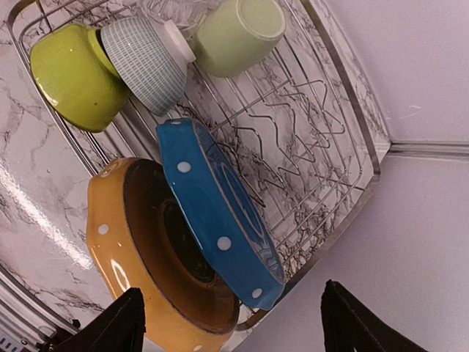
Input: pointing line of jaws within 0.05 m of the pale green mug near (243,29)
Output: no
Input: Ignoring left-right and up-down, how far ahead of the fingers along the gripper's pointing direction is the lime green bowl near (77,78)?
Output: 11.2 cm
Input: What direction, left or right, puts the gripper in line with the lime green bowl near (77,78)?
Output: left
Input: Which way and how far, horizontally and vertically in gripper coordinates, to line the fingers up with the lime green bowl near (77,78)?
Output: left: 11.6 cm and up: 8.2 cm
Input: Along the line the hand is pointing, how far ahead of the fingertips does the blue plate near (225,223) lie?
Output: 5.4 cm
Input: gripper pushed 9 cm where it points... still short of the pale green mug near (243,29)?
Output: yes
